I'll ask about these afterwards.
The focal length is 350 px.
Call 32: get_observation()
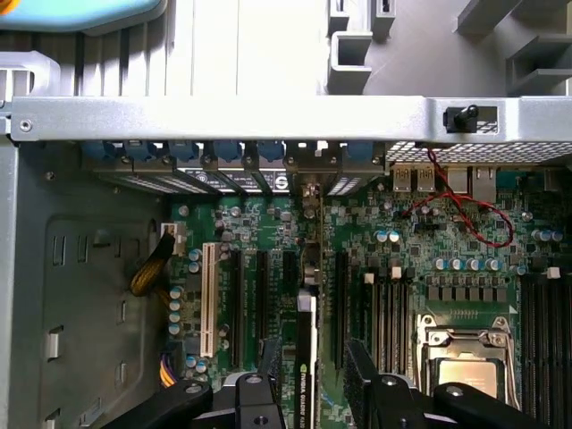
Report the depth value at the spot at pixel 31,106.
13.2 centimeters
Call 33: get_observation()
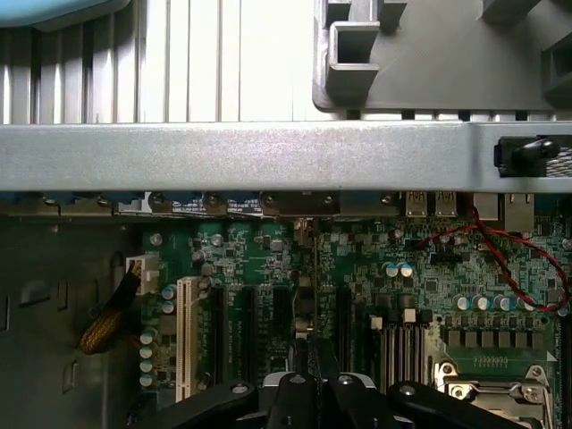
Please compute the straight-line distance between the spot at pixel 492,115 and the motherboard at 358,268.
14.6 centimeters
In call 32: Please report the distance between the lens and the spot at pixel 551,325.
26.7 centimeters
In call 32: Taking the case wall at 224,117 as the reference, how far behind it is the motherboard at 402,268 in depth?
14.5 centimeters
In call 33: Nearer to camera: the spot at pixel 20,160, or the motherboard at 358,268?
the spot at pixel 20,160
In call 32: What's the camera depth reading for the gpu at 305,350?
20.3 centimeters
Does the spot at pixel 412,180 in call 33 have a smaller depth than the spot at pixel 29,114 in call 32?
yep
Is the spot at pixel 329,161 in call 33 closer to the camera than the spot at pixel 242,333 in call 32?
yep
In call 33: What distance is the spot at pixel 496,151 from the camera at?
8.2 centimeters
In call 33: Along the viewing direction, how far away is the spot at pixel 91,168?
8.5 centimeters
